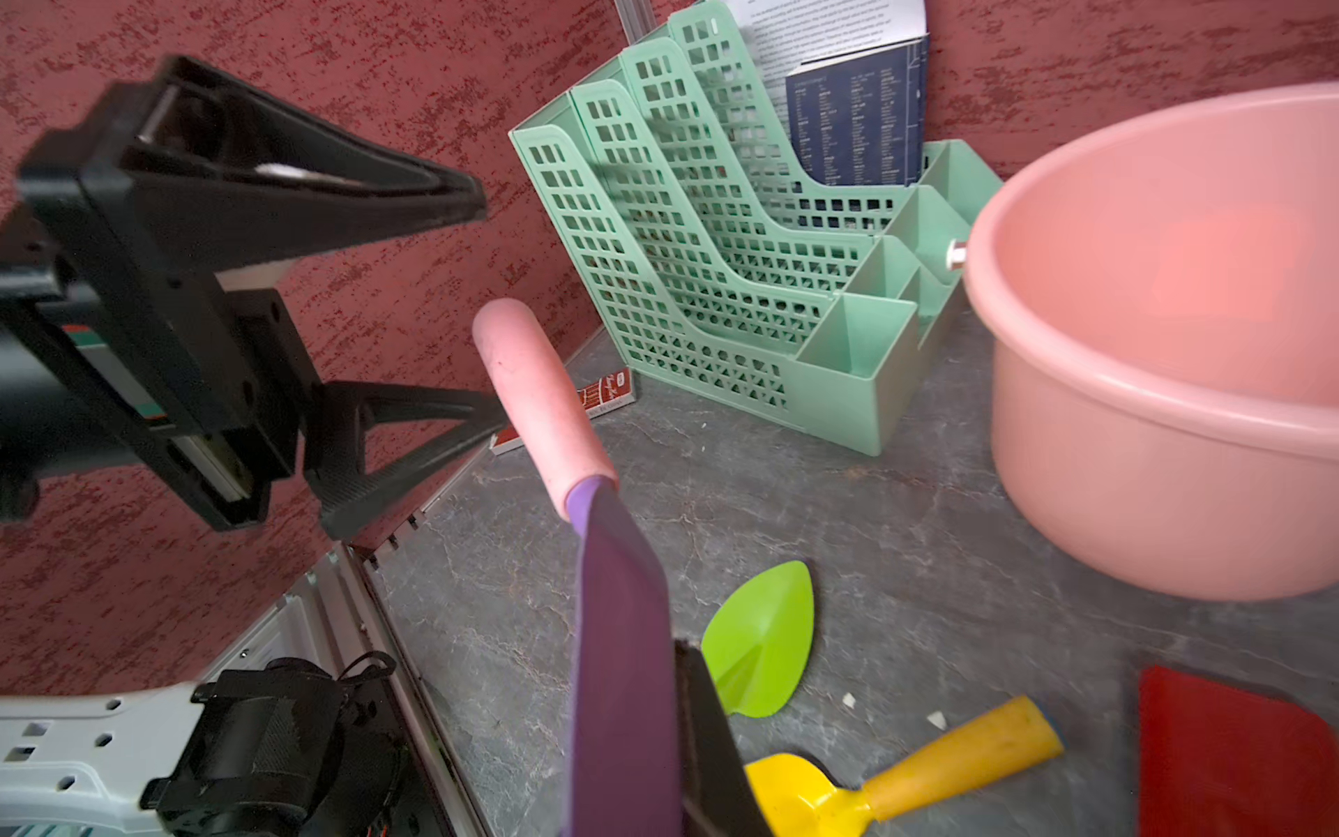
width of the lime-green leaf-shaped trowel in scene: 7.4 centimetres
sensor-to-lime-green leaf-shaped trowel distance: 33.9 centimetres
